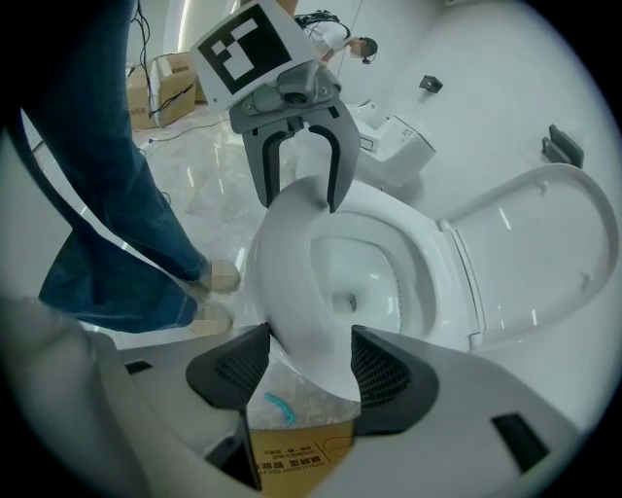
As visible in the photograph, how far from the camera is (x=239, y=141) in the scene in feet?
2.921

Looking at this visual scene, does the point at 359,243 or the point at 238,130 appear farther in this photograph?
the point at 359,243

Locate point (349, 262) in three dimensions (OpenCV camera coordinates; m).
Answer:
(0.101, 0.030, 0.388)

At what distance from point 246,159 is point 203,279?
0.812 meters

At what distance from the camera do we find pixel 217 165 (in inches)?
28.24

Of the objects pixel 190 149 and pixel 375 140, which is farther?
pixel 190 149

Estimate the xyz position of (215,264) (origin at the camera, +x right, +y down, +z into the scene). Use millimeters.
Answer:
(-346, 46, 468)

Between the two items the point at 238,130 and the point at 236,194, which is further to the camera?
the point at 236,194

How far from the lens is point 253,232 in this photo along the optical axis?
622mm

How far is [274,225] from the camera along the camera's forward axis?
0.145 meters

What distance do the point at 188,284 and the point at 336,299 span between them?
0.530 m

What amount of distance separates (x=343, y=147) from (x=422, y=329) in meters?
0.371

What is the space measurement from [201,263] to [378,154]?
2.972 feet

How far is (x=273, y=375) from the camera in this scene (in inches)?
16.21

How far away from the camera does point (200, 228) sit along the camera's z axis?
0.541m

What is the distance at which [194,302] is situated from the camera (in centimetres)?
36.5

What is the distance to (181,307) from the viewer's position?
0.299m
